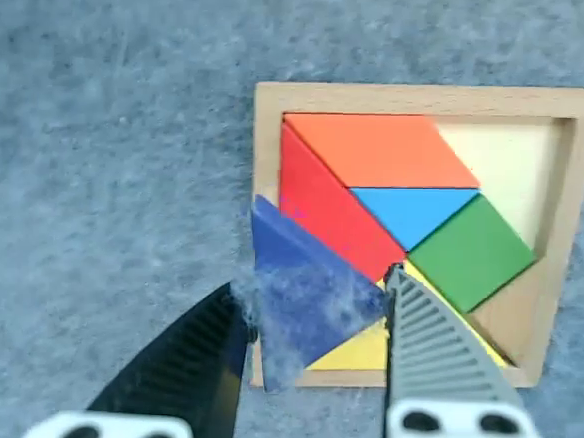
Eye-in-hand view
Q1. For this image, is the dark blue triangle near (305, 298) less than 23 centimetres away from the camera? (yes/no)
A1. yes

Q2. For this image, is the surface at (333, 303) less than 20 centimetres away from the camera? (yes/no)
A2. yes

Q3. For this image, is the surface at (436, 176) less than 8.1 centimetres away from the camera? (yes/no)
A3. no

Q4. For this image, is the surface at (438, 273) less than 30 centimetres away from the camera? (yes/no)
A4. yes

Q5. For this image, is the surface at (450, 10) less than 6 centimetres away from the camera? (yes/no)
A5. no

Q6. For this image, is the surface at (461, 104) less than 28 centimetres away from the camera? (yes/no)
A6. yes

